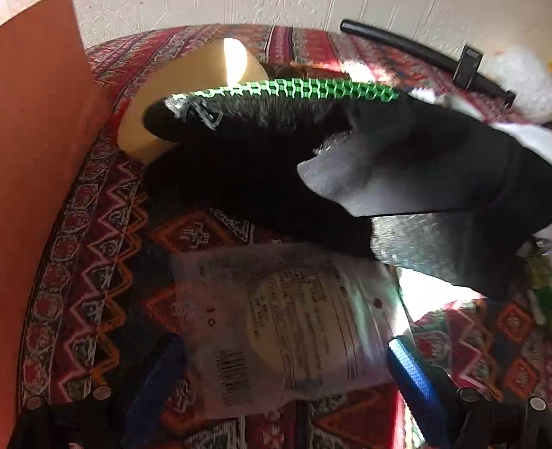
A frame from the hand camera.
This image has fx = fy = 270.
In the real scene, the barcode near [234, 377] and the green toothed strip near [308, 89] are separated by 12 centimetres, point to point.
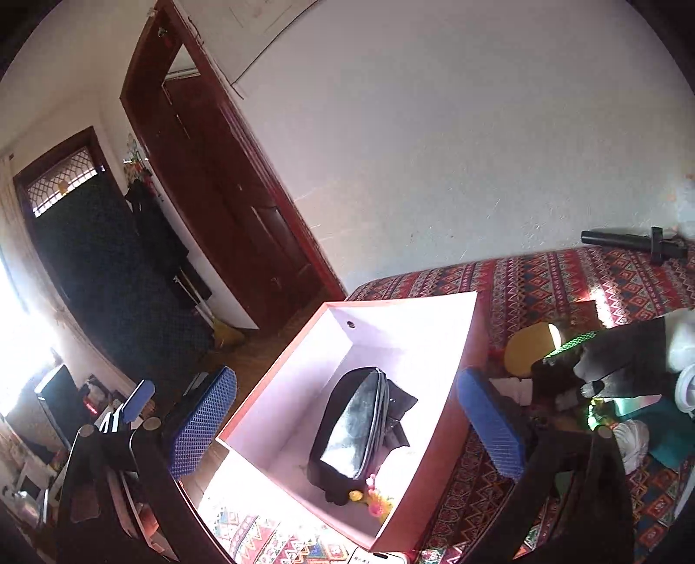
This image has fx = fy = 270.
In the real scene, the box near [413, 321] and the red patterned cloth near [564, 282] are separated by 33 centimetres, point to point.
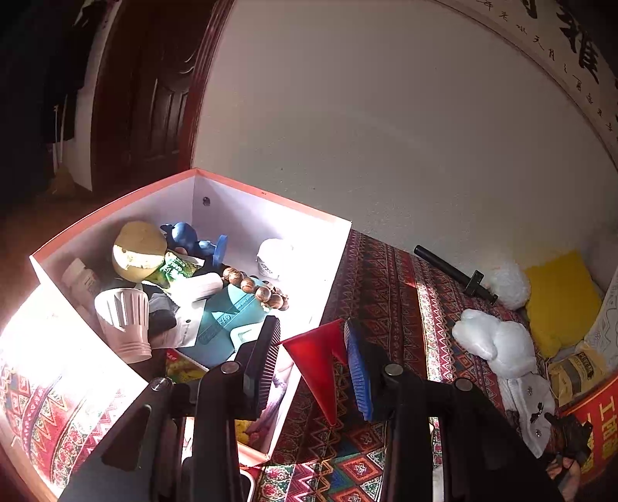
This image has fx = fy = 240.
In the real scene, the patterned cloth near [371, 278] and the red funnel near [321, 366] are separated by 40 centimetres, point to point.
